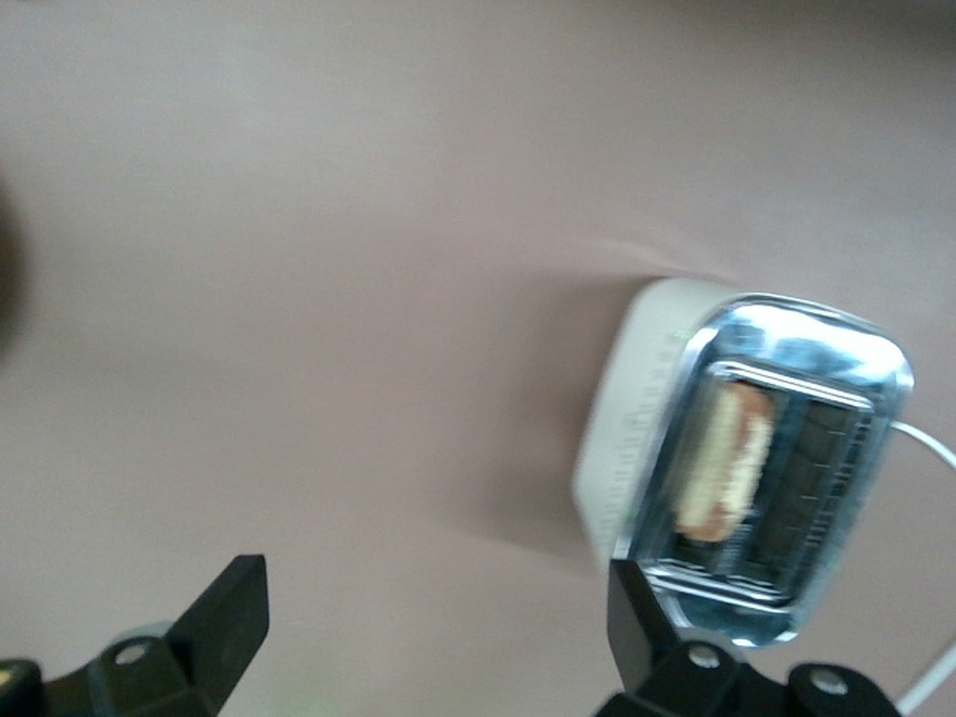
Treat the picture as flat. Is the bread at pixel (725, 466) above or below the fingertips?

The bread at pixel (725, 466) appears above the fingertips in the picture.

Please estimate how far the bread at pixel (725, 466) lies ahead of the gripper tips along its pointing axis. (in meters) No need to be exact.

Roughly 0.21 m.

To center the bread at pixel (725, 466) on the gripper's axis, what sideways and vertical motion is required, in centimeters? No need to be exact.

It's 17 cm right and 4 cm down.

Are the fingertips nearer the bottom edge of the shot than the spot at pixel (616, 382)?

Yes.

